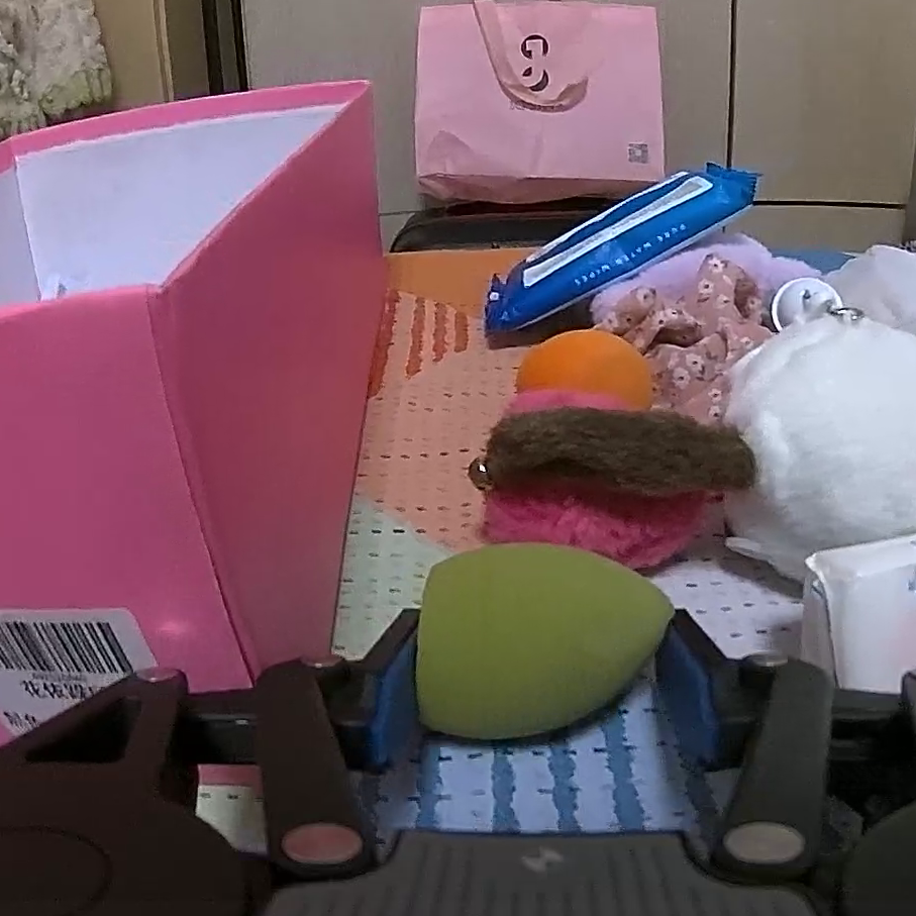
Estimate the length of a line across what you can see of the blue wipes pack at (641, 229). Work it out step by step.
Physical span ≈ 13.3 cm
Endpoints: (485, 309), (753, 172)
Apparent span = sqrt((753 - 485)^2 + (309 - 172)^2) = 301 px
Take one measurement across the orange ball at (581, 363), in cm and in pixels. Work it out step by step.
Physical span ≈ 4.2 cm
Endpoints: (525, 355), (650, 374)
Apparent span = sqrt((650 - 525)^2 + (374 - 355)^2) = 126 px
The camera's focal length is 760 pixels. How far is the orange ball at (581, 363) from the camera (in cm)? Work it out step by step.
Depth = focal length * physical span / apparent span = 760 * 4.2 / 126 = 25.3 cm
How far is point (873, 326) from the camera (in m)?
0.189
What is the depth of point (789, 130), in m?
1.062
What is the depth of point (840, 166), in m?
1.102
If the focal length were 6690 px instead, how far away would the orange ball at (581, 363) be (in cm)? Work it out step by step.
Depth = focal length * physical span / apparent span = 6690 * 4.2 / 126 = 223.0 cm
